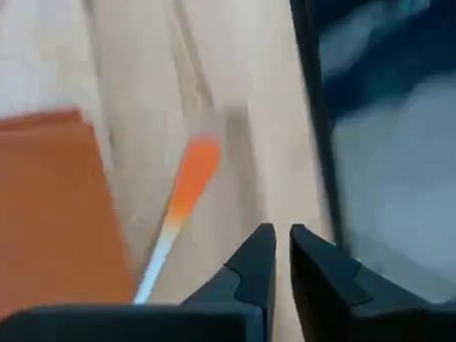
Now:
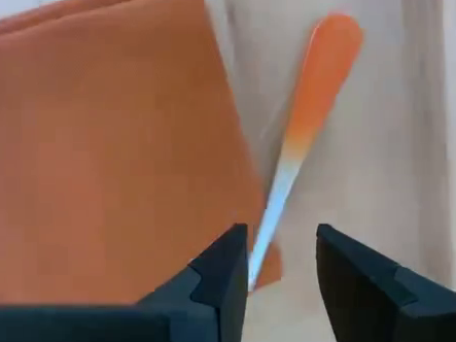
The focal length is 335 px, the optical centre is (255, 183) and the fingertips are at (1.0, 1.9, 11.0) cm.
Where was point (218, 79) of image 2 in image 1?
[100, 185]
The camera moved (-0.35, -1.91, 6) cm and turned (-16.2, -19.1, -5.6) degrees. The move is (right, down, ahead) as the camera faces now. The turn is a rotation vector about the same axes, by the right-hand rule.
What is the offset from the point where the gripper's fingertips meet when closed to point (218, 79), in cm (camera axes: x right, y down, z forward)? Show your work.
In image 1: (100, 185)
Lens distortion: small
With the camera's turn undone = (100, 185) rotated by (16.2, 19.1, 5.6) degrees = (223, 82)
Parallax in x = 223 - 218 = 5 px, too small to triangulate
Depth by eye ~ 12.5 cm
Right of the camera = (x - centre x) * depth / focal length = (218 - 255) * 12.5 / 335 = -1.4 cm
Down from the camera = (y - centre y) * depth / focal length = (79 - 183) * 12.5 / 335 = -3.9 cm
From the fingertips = (right, down, depth) - fingertips = (-1.4, -3.9, 12.5) - (1.0, 1.9, 11.0) = (-2.4, -5.8, 1.5) cm
Would closing now pinch that exact spot? no
